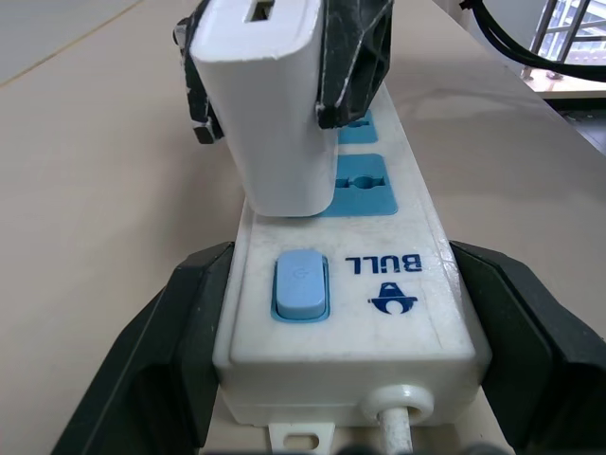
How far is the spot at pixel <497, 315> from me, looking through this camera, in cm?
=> 7.3 cm.
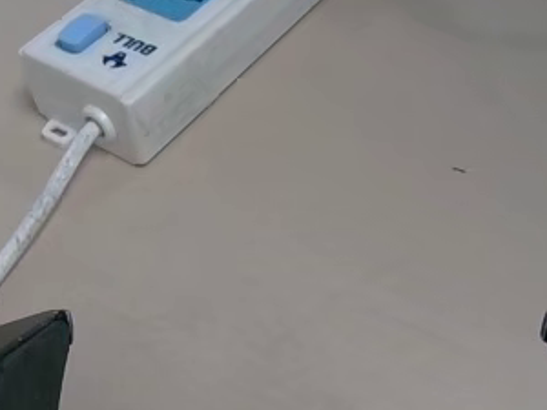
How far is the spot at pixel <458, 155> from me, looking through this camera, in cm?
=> 28.0 cm.
